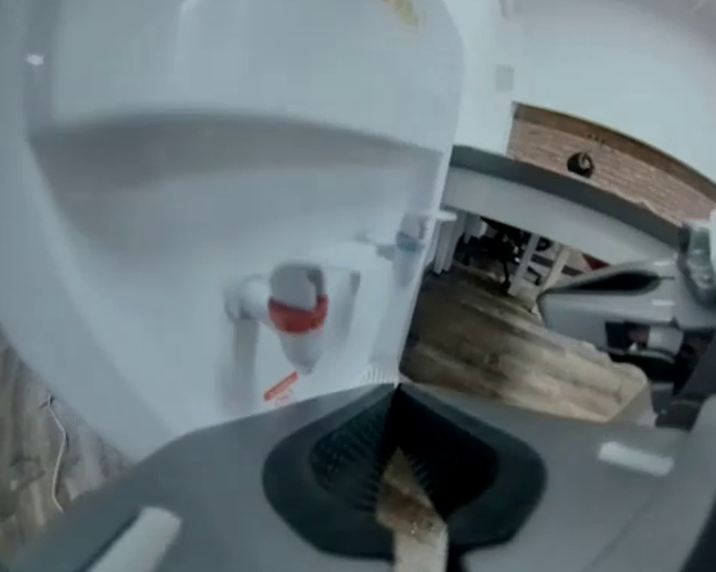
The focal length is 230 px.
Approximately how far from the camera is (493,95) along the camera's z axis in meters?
1.267

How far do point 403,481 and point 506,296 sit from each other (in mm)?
1430

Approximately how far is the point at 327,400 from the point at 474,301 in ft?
4.976

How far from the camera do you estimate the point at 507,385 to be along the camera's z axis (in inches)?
32.99

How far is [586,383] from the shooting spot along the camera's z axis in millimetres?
799

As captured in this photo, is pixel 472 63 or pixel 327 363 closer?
pixel 327 363

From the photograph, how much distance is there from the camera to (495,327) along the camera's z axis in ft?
3.877

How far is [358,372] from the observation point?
0.974 feet

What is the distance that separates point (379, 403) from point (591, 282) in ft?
0.611

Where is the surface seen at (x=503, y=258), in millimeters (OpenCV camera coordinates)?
(1369, -248, 1910)

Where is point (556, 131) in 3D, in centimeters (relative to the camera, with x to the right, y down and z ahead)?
(165.6, -130.5, 127.2)

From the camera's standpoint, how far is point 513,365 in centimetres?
93.4

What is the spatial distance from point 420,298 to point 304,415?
134.2cm

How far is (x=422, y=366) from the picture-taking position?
918 millimetres

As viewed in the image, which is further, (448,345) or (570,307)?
(448,345)

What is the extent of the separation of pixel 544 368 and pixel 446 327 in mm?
557

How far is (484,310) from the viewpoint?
1316 mm

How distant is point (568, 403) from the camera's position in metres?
0.728

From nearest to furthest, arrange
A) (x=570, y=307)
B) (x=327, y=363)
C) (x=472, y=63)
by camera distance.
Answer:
(x=570, y=307), (x=327, y=363), (x=472, y=63)

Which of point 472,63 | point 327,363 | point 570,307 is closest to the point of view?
point 570,307

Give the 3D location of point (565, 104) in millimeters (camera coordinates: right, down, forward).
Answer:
(1590, -1421, 1044)

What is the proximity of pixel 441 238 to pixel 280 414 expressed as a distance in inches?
65.99
